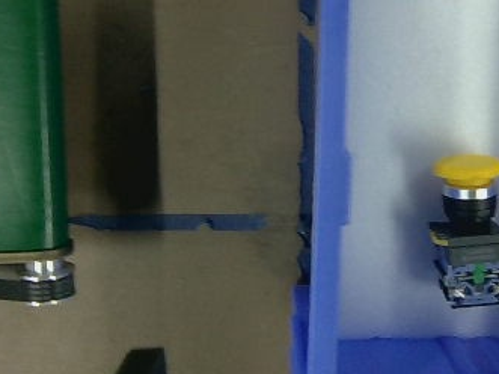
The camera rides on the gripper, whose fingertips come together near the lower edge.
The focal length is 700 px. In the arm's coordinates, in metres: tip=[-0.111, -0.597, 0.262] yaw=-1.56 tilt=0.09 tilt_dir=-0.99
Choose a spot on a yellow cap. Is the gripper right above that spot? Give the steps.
Yellow cap: pixel (463, 169)
Spot straight below the gripper: (331, 240)
Offset right in the image ~ 0.076 m
Offset up in the image ~ 0.016 m
Image right, in the arm's axes = (cos(yaw), sin(yaw)) = (cos(-1.56), sin(-1.56)) = (0.011, -1.000)
Image up, in the arm's axes = (-sin(yaw), cos(yaw)) = (1.000, 0.011)
Move = offset right * image right + offset up * image up = 0.076 * (0.011, -1.000) + 0.016 * (1.000, 0.011) = (0.017, -0.076) m
Target = tip + move = (-0.111, -0.597) + (0.017, -0.076) = (-0.094, -0.673) m
Length of the move = sqrt(0.017**2 + (-0.076)**2) = 0.078 m
Lined up (within 0.02 m)? 0.078 >= 0.02, so no
